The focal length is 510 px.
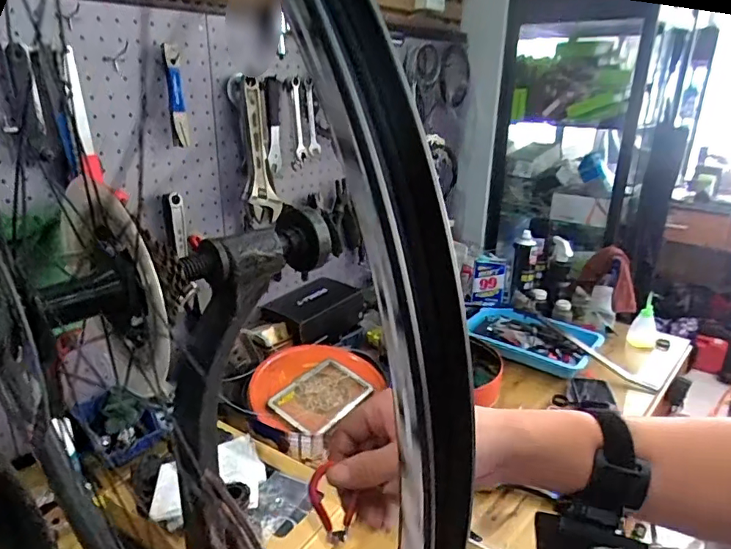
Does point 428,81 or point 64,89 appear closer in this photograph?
point 64,89

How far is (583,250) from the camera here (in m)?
1.623

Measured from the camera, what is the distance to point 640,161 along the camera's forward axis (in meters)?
1.844

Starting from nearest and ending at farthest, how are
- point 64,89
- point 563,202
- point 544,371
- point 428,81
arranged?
point 64,89, point 544,371, point 428,81, point 563,202

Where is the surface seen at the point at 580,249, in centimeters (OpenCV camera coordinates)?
(68.2, -7.8, 161.0)

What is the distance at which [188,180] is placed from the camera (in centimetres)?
98.4

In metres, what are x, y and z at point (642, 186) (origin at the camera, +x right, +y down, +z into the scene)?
(1.028, -0.328, 1.888)

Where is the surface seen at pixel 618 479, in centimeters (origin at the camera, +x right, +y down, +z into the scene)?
(16.7, 13.6, 33.7)

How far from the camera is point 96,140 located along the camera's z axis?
0.857 m

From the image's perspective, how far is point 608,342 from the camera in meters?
1.381

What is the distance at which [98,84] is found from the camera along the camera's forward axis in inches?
33.10

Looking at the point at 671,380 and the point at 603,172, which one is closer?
the point at 671,380

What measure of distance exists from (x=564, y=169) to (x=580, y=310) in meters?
0.469

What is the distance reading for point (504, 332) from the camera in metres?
1.353

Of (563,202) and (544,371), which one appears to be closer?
(544,371)

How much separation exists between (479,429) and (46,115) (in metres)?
0.780

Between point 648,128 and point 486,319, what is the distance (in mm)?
1040

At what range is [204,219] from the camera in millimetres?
1061

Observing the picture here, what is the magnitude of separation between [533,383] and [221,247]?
98.7 cm

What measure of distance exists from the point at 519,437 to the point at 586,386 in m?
0.955

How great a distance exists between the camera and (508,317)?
142.7 centimetres

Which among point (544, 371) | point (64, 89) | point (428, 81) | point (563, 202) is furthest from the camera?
point (563, 202)

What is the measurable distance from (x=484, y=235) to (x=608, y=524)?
61.09 inches
